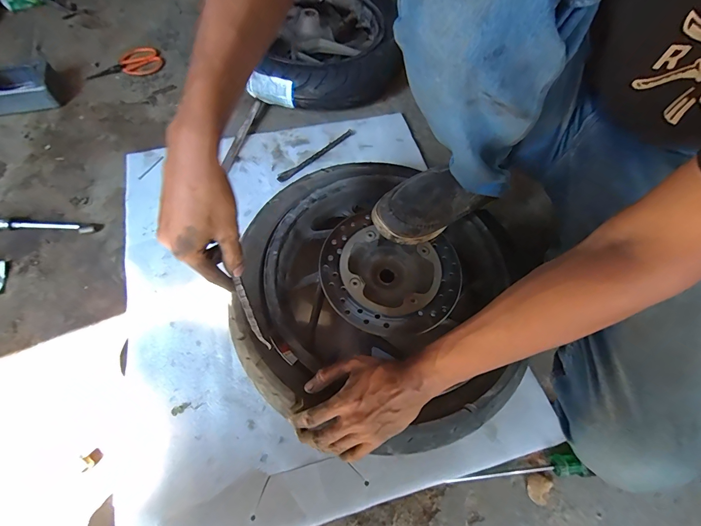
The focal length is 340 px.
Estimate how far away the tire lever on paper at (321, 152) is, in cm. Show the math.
Opposite edges: (277, 180), (354, 131)
True size ≈ 20.4 cm
Size in the image = √((354 - 277)² + (180 - 131)²) = 91 px
Depth = focal length × true size / size in the image = 340 × 20.4 / 91 = 76.2 cm
